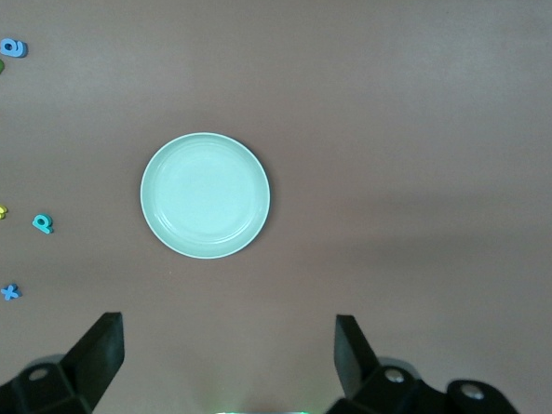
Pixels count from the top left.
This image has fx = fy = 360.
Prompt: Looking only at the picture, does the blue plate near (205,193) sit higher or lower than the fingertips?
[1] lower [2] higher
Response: 2

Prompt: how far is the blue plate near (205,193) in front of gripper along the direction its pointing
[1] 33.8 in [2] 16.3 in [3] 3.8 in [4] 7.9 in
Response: 2

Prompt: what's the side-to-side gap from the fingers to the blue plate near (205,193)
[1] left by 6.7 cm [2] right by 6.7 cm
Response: 1

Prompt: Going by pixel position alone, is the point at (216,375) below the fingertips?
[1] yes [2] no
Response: 1

